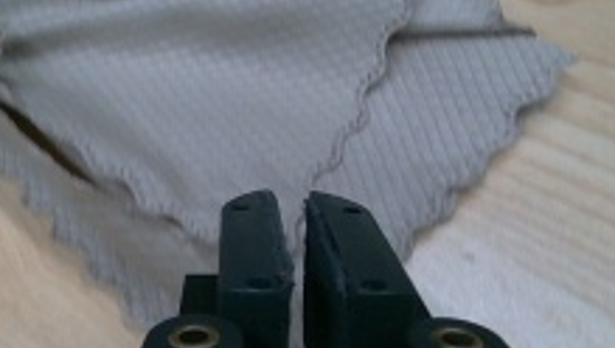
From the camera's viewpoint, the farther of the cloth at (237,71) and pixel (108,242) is the cloth at (237,71).
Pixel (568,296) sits 0.132 metres from the camera.
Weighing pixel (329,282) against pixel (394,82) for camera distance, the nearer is pixel (329,282).
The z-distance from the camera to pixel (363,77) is 0.152 metres.
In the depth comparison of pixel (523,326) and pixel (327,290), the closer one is pixel (327,290).
